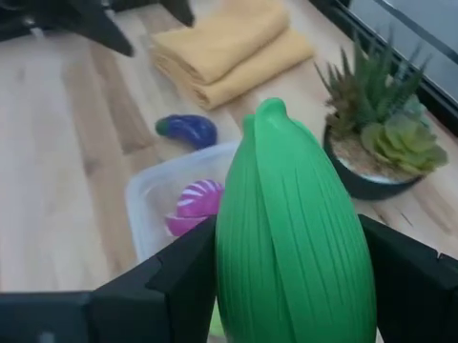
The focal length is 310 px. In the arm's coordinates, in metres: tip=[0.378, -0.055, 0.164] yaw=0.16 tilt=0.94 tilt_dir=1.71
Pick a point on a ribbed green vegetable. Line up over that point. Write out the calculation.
Ribbed green vegetable: at (290, 237)
Spot straight below the gripper: (286, 226)
Offset right in the picture ≈ -0.003 m
Offset up in the picture ≈ -0.016 m
Picture right, in the arm's axes = (cos(yaw), sin(yaw)) = (cos(0.16), sin(0.16)) = (0.987, 0.159)
Picture up, in the arm's axes = (-sin(yaw), cos(yaw)) = (-0.159, 0.987)
Move = offset right · picture right + offset up · picture up = -0.003 · (0.987, 0.159) + (-0.016) · (-0.159, 0.987) = (0.000, -0.016) m
Goal = tip + move = (0.378, -0.055) + (0.000, -0.016) = (0.378, -0.071) m
Length of the move = √(0.000² + (-0.016)²) = 0.016 m
Lined up already (within 0.02 m)? 0.016 < 0.02, so yes
